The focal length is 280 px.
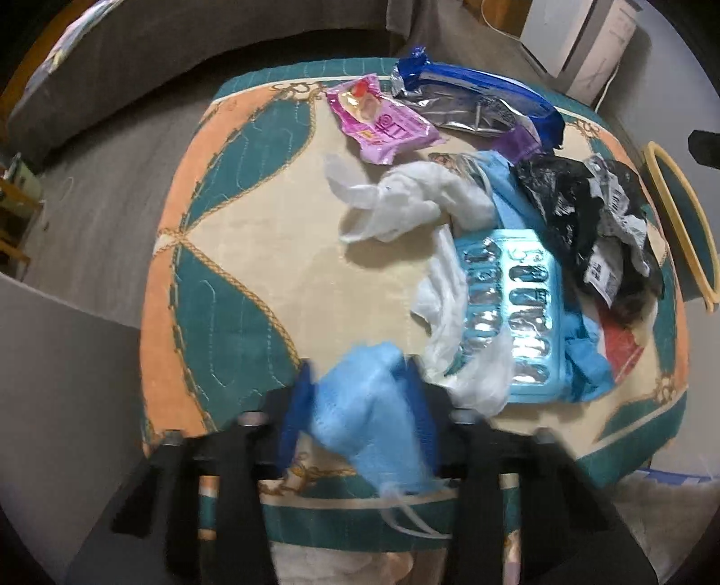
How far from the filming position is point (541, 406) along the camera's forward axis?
134 millimetres

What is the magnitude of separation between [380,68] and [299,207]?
0.183 meters

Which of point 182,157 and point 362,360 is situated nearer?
point 362,360

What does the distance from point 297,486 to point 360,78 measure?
0.298 meters

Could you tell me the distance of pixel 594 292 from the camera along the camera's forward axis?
10.8cm

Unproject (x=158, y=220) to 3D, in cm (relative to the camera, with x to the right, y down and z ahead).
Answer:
(-41.4, -15.6, 44.0)

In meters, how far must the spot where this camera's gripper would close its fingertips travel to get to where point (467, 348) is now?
0.055

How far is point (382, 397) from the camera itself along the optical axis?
0.105 metres

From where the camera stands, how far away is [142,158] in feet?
1.623

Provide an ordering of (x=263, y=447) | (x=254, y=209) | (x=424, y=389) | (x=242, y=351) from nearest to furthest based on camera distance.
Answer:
(x=263, y=447) < (x=424, y=389) < (x=242, y=351) < (x=254, y=209)

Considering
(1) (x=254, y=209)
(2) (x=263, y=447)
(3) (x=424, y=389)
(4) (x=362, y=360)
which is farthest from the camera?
(1) (x=254, y=209)

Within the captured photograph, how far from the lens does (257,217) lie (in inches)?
6.64

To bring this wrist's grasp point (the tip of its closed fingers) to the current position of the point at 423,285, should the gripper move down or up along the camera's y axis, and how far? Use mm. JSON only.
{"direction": "up", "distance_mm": 42}

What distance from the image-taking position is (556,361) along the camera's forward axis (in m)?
0.112

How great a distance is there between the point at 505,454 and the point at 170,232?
228 millimetres

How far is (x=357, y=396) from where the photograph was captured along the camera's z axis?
4.16 inches

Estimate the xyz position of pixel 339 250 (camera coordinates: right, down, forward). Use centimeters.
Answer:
(-1.3, -2.7, 16.3)

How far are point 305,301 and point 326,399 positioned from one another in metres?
0.063

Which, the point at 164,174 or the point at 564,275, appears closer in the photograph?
the point at 564,275

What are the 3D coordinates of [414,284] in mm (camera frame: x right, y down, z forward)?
(31, -7, 158)

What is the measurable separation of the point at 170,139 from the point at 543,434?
0.836 m

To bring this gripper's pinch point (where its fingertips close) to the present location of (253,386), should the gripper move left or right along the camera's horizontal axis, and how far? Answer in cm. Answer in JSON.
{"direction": "left", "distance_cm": 5.9}

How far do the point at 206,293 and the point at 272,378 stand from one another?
0.068 meters

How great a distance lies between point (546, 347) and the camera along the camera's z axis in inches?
4.57

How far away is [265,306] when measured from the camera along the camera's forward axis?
6.03 inches

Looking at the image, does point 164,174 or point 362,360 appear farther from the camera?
point 164,174

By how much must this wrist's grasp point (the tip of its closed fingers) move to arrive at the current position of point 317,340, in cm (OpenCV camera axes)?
(-2.3, -1.1, 1.8)
